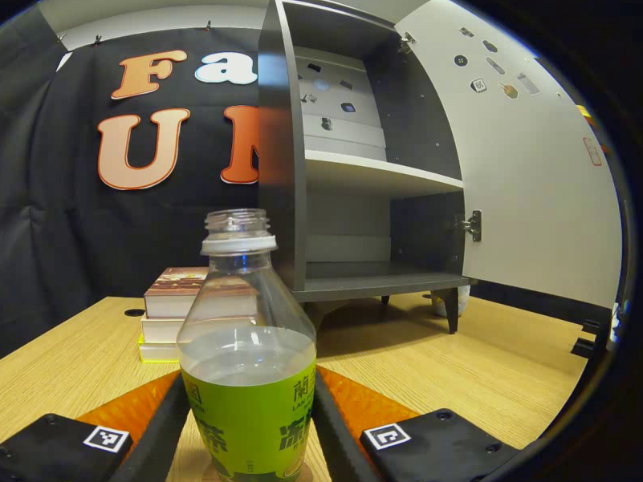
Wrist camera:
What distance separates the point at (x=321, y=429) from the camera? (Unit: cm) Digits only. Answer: 9.0
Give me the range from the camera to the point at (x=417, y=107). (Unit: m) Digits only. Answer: 0.552
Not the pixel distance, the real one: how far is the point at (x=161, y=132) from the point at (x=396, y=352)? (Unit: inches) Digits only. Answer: 34.5
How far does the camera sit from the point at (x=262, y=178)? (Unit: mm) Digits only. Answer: 585
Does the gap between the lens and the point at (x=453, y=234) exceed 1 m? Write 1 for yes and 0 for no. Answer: 0
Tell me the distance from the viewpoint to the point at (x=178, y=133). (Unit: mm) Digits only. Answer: 622
